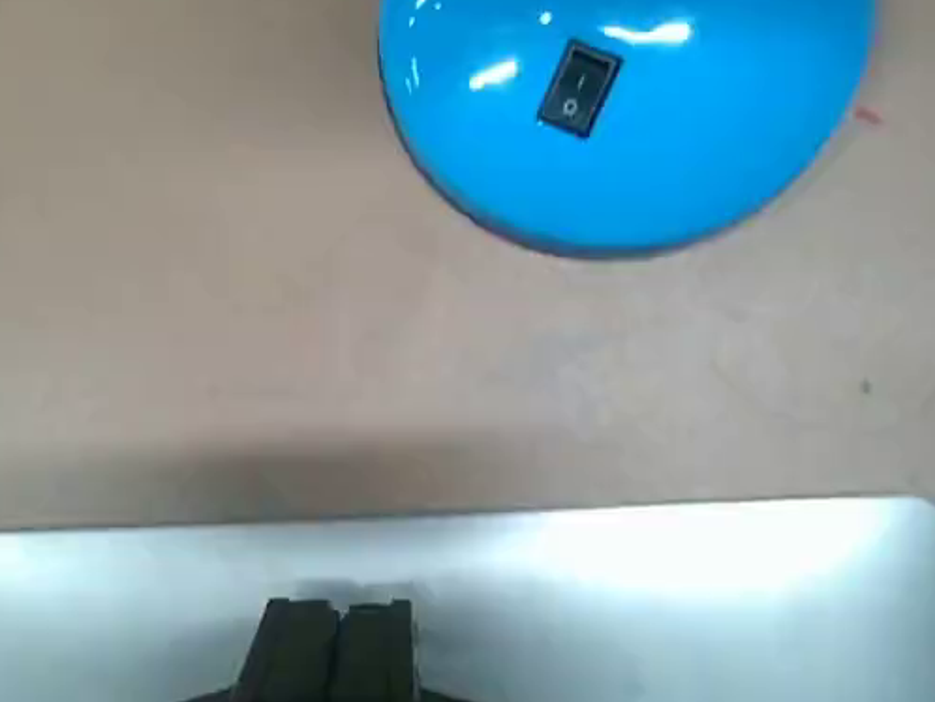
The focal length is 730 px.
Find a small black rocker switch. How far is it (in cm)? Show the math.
Position in the image: (573, 89)
Endpoints: (554, 77), (605, 101)
Size in the image = sqrt((605 - 554)^2 + (101 - 77)^2) = 56 px
True size ≈ 1.4 cm
Distance from the camera = focal length * true size / size in the image = 730 * 1.4 / 56 = 18.2 cm
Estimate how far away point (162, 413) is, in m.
0.229
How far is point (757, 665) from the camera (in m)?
0.201
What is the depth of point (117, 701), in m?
0.222
